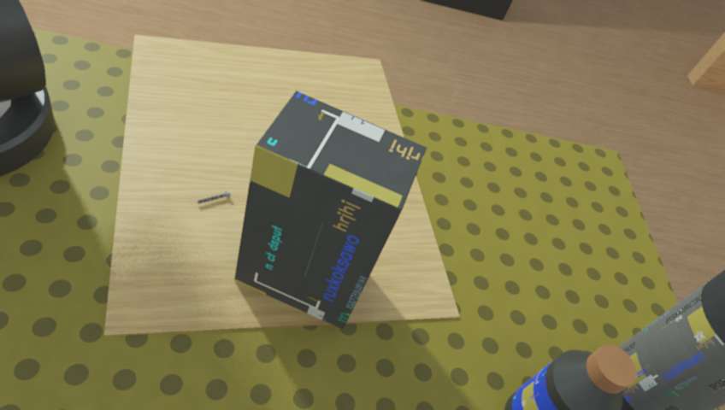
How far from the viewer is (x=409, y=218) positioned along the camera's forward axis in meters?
0.58

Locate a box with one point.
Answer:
(321, 206)

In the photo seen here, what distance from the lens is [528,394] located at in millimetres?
442

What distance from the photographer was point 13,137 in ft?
1.58

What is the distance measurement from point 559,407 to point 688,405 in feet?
0.35

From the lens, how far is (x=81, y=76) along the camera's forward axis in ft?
1.95

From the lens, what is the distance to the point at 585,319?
1.839 ft

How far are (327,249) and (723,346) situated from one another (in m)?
0.28

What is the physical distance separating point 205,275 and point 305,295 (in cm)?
9.1

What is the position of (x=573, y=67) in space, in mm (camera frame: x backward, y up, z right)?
(-2582, 633, 967)

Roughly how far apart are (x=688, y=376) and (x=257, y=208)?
0.34m

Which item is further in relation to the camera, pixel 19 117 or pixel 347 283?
pixel 19 117

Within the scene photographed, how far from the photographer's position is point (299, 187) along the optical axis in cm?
37.5

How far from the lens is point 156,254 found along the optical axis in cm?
48.3

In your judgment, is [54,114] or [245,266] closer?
[245,266]

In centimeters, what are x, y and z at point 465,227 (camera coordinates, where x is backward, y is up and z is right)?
(-59.8, -2.4, 10.9)

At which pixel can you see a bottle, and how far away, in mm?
(578,382), 399 mm

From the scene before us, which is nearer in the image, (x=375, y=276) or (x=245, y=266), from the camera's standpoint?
(x=245, y=266)

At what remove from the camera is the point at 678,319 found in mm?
421
